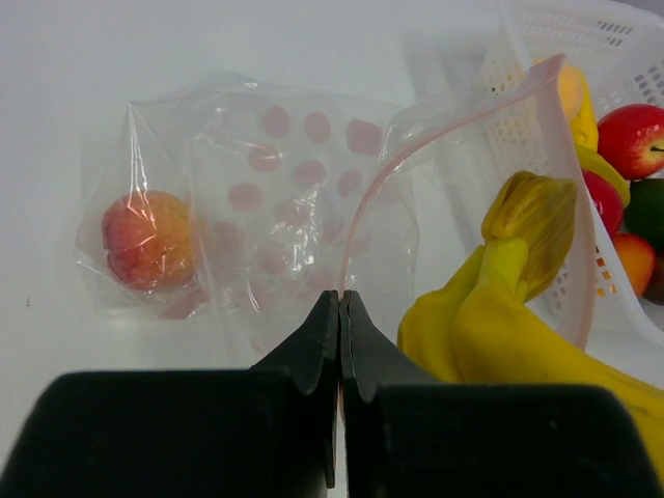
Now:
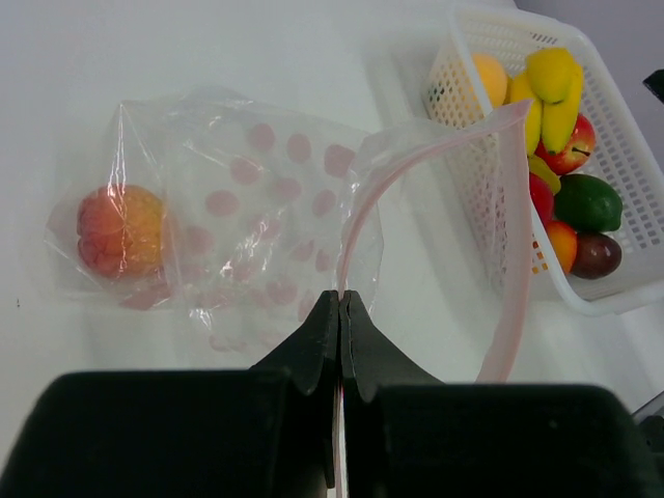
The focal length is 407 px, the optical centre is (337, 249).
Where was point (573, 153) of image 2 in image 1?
[651, 153]
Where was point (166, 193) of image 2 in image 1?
[187, 196]
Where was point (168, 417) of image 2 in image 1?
on the gripper
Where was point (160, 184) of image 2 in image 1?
[181, 186]
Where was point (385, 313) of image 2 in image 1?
hidden
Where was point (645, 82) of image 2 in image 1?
out of view
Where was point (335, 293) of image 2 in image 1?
on the gripper
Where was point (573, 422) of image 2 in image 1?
on the gripper
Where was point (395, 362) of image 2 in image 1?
on the gripper
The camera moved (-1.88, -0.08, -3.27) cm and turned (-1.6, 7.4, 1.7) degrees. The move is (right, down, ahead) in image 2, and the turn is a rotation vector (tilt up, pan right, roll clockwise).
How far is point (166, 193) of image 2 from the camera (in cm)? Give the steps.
Same point in image 1: (187, 196)
Lens distortion: small
With the camera's turn undone = (187, 196) rotated by (1.6, -7.4, -1.7) degrees = (121, 186)
Shift in x = 121 - 166 = -45 px
Pixels from centre = 121 - 337 = -216 px
Depth = (focal length * move right - pixels from centre * move ahead) / shift = (407 * (-1.88) - (-216) * (-3.27)) / (-45) = (-765.16 - 706.32) / (-45) = -1471.48 / (-45) = 32.7 cm
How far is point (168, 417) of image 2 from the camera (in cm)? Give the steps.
Same point in image 1: it moves with the camera, so can't triangulate
Depth by eye ≈ 3.2 cm
